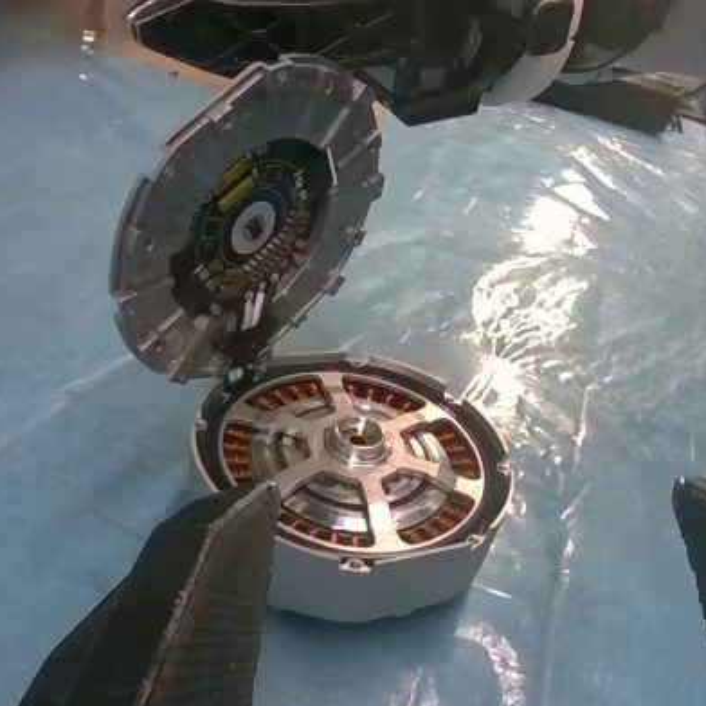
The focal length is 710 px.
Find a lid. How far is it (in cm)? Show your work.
Position in the image: (242, 229)
Opposite edges: (123, 334), (374, 103)
Span in pixels = √((374 - 123)² + (334 - 103)²) = 341 px
Physical span ≈ 8.7 cm
Depth = focal length · physical span / span in pixels = 710 · 8.7 / 341 = 18.1 cm
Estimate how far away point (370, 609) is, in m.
0.188
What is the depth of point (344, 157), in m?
0.189
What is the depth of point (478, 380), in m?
0.311
